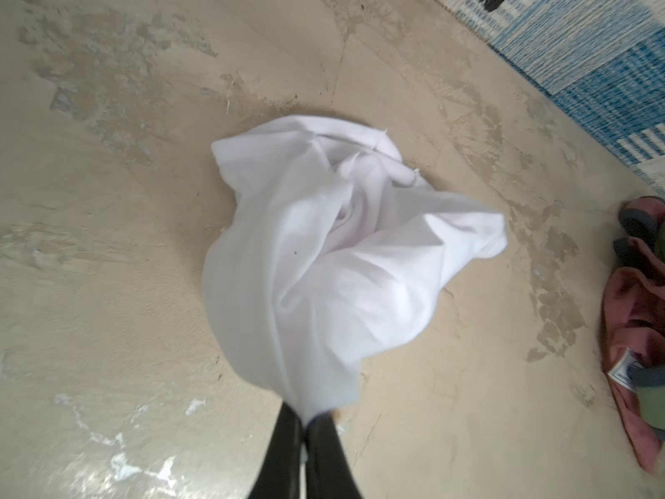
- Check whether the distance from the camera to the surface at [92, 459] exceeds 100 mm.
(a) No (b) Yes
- (b) Yes
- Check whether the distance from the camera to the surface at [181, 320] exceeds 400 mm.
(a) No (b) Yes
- (a) No
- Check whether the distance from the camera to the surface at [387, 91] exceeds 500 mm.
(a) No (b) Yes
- (a) No
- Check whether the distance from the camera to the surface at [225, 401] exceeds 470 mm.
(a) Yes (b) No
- (b) No
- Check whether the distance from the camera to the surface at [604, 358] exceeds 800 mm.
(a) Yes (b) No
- (b) No
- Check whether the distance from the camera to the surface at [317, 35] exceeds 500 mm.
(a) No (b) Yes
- (a) No
